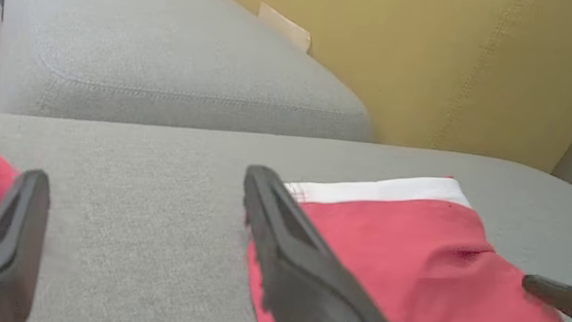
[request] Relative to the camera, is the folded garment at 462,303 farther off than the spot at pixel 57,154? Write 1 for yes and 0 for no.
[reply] 0
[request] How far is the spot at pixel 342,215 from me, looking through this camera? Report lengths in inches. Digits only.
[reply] 12.8
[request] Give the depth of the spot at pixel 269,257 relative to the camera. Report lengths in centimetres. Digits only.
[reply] 8.7
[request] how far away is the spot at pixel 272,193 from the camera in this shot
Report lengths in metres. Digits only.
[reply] 0.098
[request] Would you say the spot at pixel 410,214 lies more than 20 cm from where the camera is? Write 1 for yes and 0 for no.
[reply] 1
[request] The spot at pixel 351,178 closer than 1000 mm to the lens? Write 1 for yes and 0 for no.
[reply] 1
